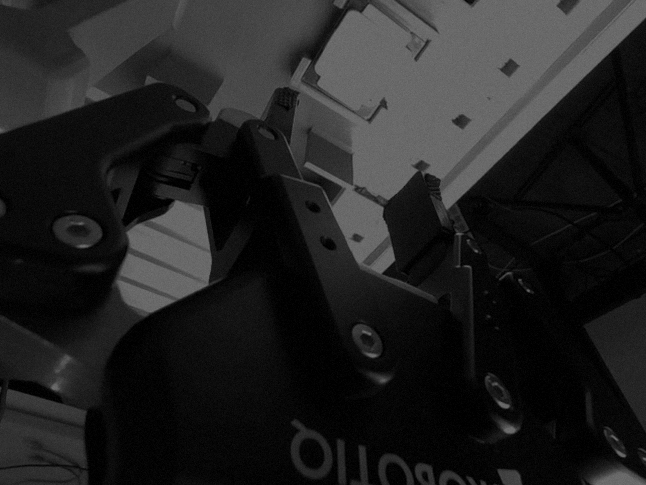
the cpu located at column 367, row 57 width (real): 4.4 cm.
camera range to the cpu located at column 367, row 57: 21.5 cm.
